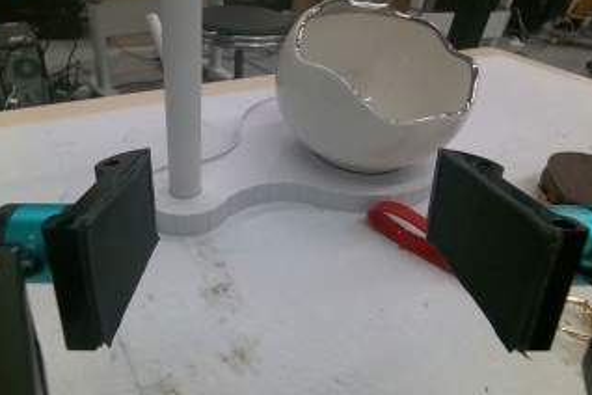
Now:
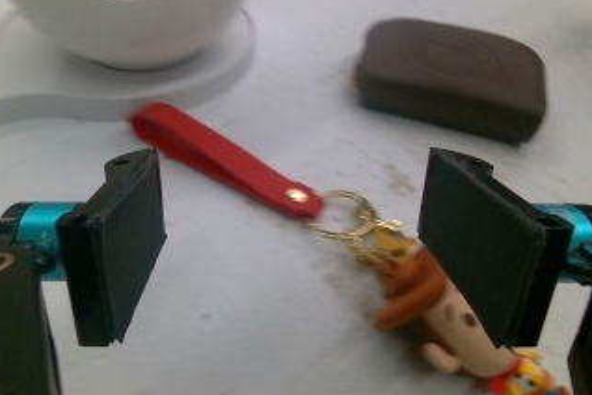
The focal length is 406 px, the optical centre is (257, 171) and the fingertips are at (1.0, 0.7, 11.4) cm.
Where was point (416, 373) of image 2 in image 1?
out of view
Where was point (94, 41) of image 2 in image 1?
[343, 148]
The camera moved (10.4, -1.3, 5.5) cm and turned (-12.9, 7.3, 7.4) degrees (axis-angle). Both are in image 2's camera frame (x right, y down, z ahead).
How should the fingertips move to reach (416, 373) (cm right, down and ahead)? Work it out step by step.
Same point in image 1: out of view, so can't triangulate
Estimated depth ≈ 14.1 cm
Right of the camera = (x - centre x) × depth / focal length = (416 - 257) × 14.1 / 406 = 5.5 cm
Down from the camera = (y - centre y) × depth / focal length = (373 - 171) × 14.1 / 406 = 7.0 cm
From the fingertips = (right, down, depth) - fingertips = (5.5, 7.0, 14.1) - (1.0, 0.7, 11.4) = (4.5, 6.3, 2.7) cm
Between the fingers? no
